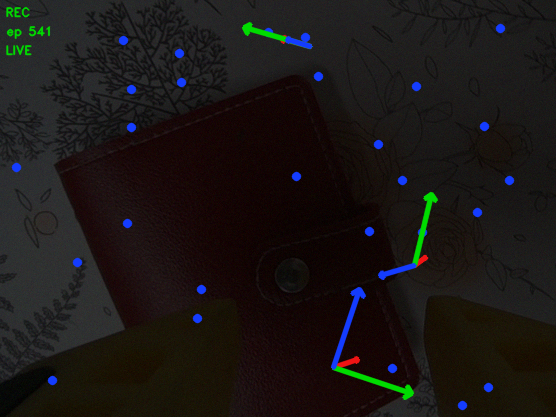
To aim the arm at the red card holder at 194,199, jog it 0.038 m left and 0.011 m up.
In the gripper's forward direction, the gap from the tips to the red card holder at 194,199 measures 0.032 m.
